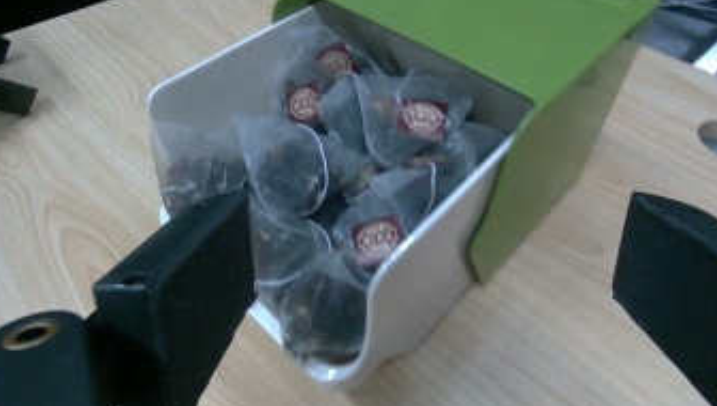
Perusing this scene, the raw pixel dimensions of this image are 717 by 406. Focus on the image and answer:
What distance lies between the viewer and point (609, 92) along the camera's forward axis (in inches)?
9.38

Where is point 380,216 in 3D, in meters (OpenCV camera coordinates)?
(0.009, 0.006, 0.187)

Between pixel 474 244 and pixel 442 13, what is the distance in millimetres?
110

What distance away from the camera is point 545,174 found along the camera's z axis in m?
0.226

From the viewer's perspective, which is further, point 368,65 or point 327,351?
point 368,65

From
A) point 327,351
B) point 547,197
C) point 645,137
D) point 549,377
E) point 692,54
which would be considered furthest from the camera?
point 692,54

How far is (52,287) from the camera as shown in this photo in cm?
27.2

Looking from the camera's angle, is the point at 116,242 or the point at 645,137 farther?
the point at 645,137

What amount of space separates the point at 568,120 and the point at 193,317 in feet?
0.612

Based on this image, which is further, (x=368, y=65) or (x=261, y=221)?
(x=368, y=65)

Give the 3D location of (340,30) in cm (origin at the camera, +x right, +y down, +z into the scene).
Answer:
(-0.9, -9.2, 24.7)

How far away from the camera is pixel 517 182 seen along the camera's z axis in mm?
195

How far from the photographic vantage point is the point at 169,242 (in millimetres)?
76

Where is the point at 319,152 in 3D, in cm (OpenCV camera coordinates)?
(-1.7, -2.2, 20.0)

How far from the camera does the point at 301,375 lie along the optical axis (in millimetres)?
233

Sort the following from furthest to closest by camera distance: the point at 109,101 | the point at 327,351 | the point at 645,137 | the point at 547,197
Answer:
1. the point at 109,101
2. the point at 645,137
3. the point at 547,197
4. the point at 327,351

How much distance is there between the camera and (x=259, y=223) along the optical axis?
186mm

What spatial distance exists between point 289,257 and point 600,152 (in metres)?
0.258

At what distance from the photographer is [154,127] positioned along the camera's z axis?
0.678 ft

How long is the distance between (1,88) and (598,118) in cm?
40.6

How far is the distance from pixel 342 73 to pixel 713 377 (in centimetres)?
20.3

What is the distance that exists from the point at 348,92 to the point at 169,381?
0.177 m

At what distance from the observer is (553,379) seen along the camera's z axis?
225mm
